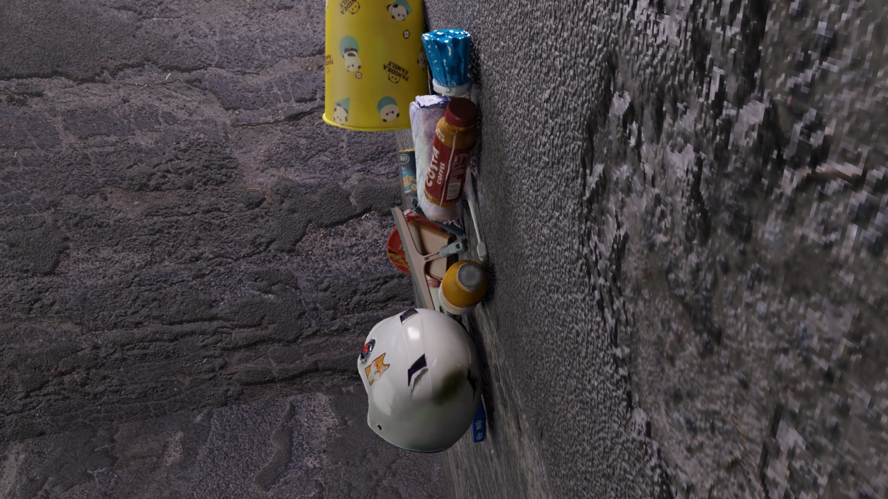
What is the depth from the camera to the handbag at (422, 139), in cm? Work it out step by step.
Opposite edges: (428, 94), (440, 221)
Real size across the view ≈ 20.9 cm
Apparent size = √((440 - 428)² + (221 - 94)²) = 128 px
Focal length ≈ 640 px
Depth = focal length × real size / apparent size = 640 × 20.9 / 128 = 104.5 cm
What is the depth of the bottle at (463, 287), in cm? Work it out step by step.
Opposite edges: (463, 260), (463, 314)
Real size across the view ≈ 8.2 cm
Apparent size = 314 - 260 = 54 px
Depth = focal length × real size / apparent size = 640 × 8.2 / 54 = 97.2 cm
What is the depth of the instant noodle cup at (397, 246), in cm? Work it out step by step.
Opposite edges: (428, 219), (392, 264)
Real size across the view ≈ 13.3 cm
Apparent size = √((428 - 392)² + (264 - 219)²) = 58 px
Depth = focal length × real size / apparent size = 640 × 13.3 / 58 = 146.8 cm
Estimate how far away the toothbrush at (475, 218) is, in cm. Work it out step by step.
Opposite edges: (466, 172), (484, 263)
Real size across the view ≈ 13.8 cm
Apparent size = √((484 - 466)² + (263 - 172)²) = 93 px
Depth = focal length × real size / apparent size = 640 × 13.8 / 93 = 95.0 cm
